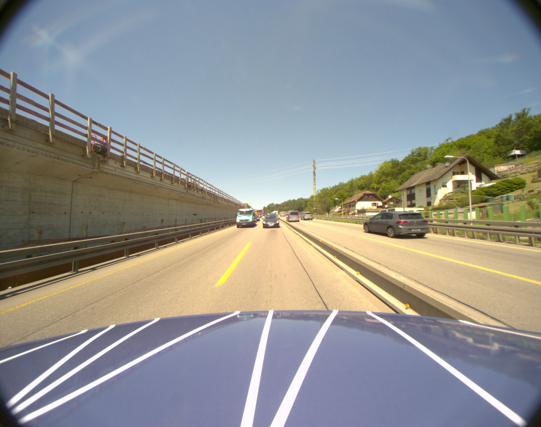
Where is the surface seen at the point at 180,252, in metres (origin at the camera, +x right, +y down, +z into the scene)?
(-4.34, 1.74, 9.06)

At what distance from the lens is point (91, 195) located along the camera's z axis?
979 centimetres

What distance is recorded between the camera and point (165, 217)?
1680 cm

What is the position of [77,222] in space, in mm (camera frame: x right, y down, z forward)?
(-9277, 339, 9064)

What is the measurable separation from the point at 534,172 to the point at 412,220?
59.5 meters

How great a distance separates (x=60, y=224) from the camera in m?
8.35

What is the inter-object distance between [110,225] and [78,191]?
2535 mm

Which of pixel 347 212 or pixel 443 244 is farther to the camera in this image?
pixel 347 212

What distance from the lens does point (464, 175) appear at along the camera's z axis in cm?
3871

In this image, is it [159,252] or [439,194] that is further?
[439,194]

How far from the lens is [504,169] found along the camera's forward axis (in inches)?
1991

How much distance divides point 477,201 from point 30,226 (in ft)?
174

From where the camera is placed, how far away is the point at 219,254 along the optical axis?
8196 mm

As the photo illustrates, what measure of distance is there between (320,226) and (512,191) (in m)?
39.8

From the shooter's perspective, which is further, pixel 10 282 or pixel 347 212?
pixel 347 212

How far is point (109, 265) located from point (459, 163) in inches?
2203

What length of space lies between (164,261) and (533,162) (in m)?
79.4

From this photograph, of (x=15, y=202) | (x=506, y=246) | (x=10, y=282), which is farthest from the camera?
(x=506, y=246)

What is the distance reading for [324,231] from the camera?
1564cm

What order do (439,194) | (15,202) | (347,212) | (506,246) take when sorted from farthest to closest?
(347,212)
(439,194)
(506,246)
(15,202)

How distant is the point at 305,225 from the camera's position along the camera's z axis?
23307 mm

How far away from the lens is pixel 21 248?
702 cm

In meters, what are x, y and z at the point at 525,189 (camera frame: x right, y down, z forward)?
(43.07, -4.42, 32.22)
